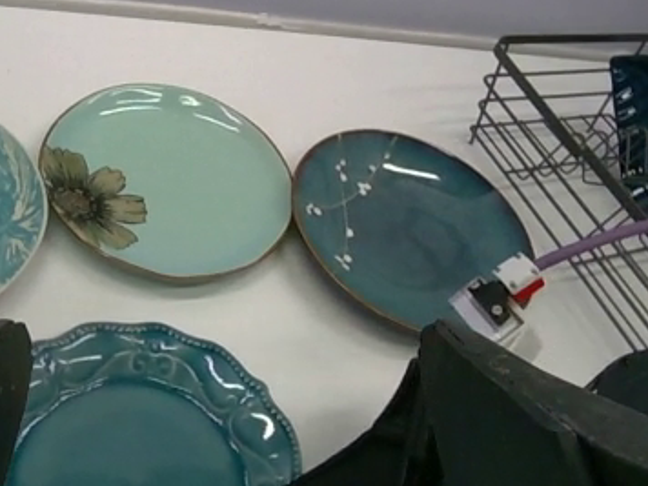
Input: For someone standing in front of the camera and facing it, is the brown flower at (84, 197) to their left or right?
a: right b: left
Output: a
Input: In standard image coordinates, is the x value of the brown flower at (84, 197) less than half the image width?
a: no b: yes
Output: b
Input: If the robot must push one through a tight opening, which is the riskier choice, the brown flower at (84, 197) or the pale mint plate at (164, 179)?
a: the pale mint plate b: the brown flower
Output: a
